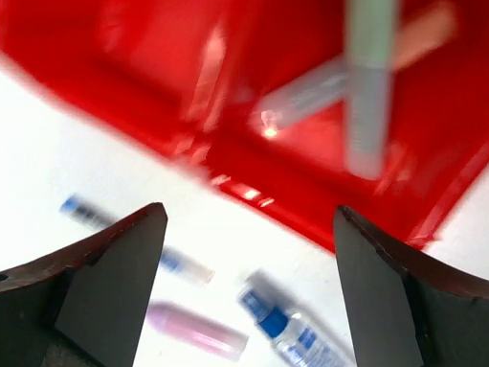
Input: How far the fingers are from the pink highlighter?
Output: 241mm
